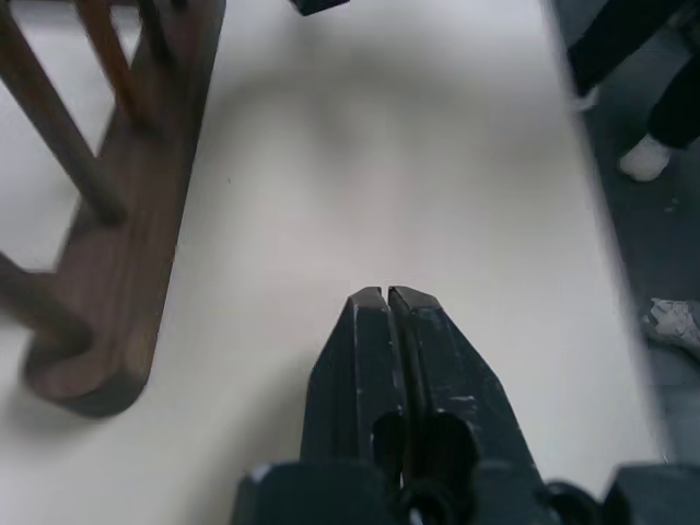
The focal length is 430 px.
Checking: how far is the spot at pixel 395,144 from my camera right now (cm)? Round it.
approx. 17 cm
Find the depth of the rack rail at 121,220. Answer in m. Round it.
approx. 0.12 m
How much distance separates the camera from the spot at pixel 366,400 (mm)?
approx. 63 mm
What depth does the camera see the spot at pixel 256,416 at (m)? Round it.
approx. 0.11 m
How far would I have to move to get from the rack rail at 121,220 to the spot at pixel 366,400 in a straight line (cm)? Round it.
approx. 10 cm
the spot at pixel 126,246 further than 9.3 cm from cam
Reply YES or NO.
YES
